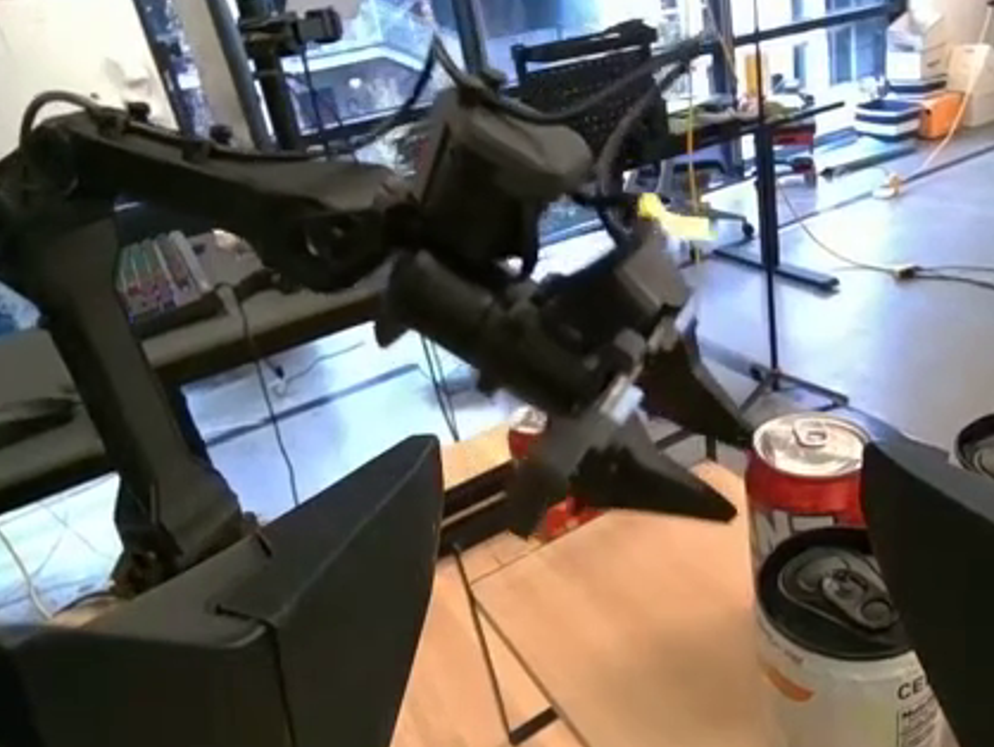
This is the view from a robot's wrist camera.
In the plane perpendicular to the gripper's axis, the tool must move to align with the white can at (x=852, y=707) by 6 cm to the right and 12 cm down.
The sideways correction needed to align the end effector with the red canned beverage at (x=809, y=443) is 9 cm to the right.
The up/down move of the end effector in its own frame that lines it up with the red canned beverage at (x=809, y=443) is 12 cm down.
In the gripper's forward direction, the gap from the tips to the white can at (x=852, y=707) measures 7 cm.
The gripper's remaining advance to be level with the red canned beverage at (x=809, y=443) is 22 cm.
